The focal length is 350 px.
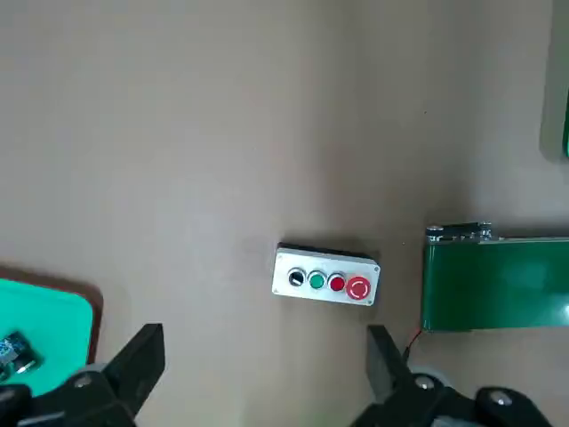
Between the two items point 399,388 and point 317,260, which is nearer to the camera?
point 399,388

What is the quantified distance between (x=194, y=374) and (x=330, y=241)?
0.367 m

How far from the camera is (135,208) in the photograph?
602 mm

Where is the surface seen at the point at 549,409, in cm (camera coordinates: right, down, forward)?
(53.1, 38.5, 69.0)

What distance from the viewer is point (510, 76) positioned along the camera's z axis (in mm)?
576

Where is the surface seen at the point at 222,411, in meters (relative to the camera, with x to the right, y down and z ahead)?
(-0.125, 0.380, 0.675)

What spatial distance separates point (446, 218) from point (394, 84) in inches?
9.91

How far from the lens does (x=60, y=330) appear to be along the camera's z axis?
62.7 centimetres

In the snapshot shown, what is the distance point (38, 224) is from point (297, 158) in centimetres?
46.9

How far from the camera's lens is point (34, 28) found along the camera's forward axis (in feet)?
1.794

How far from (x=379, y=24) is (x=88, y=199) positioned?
1.877 ft

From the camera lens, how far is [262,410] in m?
0.677

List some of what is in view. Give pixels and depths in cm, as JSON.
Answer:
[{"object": "control box", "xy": [325, 278], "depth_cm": 55.4}]

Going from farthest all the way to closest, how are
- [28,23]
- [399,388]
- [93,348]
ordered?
[93,348] > [28,23] > [399,388]

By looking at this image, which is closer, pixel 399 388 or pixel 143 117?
pixel 399 388

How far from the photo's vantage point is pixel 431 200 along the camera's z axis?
611 mm

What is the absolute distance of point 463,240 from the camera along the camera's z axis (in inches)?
22.43

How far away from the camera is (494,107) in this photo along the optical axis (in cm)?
58.5
